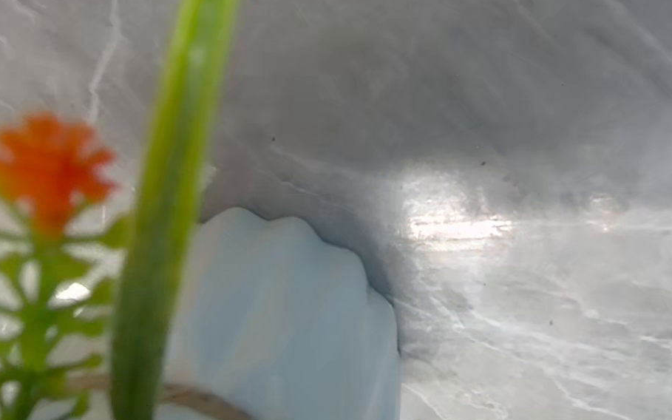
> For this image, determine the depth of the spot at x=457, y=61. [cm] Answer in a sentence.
Relative to the camera, the spot at x=457, y=61 sits at a depth of 12.6 centimeters.
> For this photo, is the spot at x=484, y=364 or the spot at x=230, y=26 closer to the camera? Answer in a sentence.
Measured from the camera, the closer of the spot at x=484, y=364 and the spot at x=230, y=26 is the spot at x=230, y=26.
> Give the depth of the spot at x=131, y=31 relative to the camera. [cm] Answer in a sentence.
Measured from the camera, the spot at x=131, y=31 is 14.0 centimeters away.
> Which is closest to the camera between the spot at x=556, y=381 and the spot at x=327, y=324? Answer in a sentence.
Of the spot at x=556, y=381 and the spot at x=327, y=324, the lower depth value goes to the spot at x=327, y=324.
